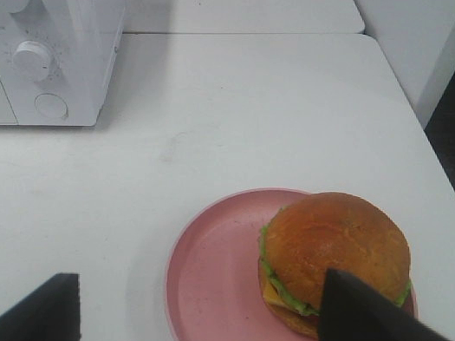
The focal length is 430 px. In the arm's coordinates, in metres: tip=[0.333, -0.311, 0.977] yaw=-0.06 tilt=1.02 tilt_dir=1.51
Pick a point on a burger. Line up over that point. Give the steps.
Burger: at (334, 254)
Where the gripper would land: below the image
Gap right in the image ≈ 0.095 m
Gap up in the image ≈ 0.097 m
Image right, in the arm's axes = (cos(yaw), sin(yaw)) = (cos(-0.06), sin(-0.06)) = (0.998, -0.060)
Image up, in the arm's axes = (-sin(yaw), cos(yaw)) = (0.060, 0.998)
Move = gap right × image right + gap up × image up = 0.095 × (0.998, -0.060) + 0.097 × (0.060, 0.998) = (0.101, 0.091) m
Goal = tip + move = (0.333, -0.311) + (0.101, 0.091) = (0.434, -0.220) m
Distance to move = √(0.101² + 0.091²) = 0.136 m
Lined up before moving (within 0.02 m)? 0.136 ≥ 0.02, so no
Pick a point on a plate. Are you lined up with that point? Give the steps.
Plate: at (217, 295)
Where the gripper would land: below the image
Gap right in the image ≈ 0.019 m
Gap up in the image ≈ 0.109 m
Image right, in the arm's axes = (cos(yaw), sin(yaw)) = (cos(-0.06), sin(-0.06)) = (0.998, -0.060)
Image up, in the arm's axes = (-sin(yaw), cos(yaw)) = (0.060, 0.998)
Move = gap right × image right + gap up × image up = 0.019 × (0.998, -0.060) + 0.109 × (0.060, 0.998) = (0.026, 0.108) m
Goal = tip + move = (0.333, -0.311) + (0.026, 0.108) = (0.359, -0.203) m
Distance to move = √(0.026² + 0.108²) = 0.111 m
Lined up (within 0.02 m)? 0.111 ≥ 0.02, so no
